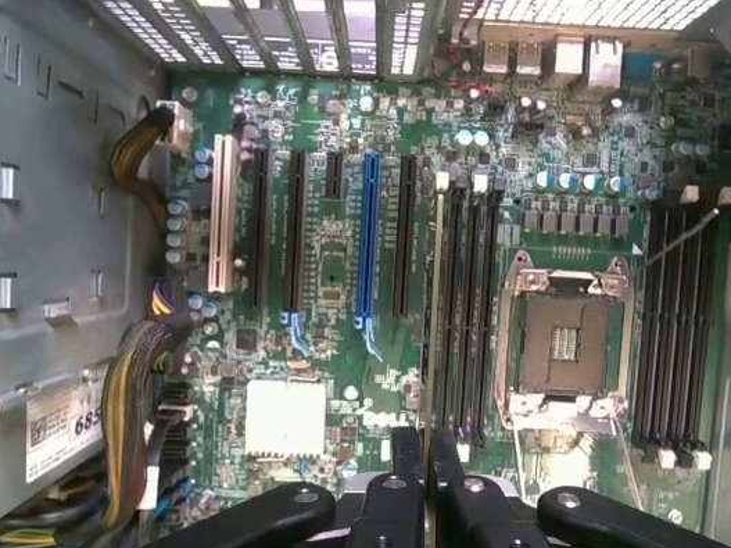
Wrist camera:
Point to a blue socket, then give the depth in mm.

369,257, 302 mm

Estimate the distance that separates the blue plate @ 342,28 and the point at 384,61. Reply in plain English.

I can't find the blue plate in this picture.

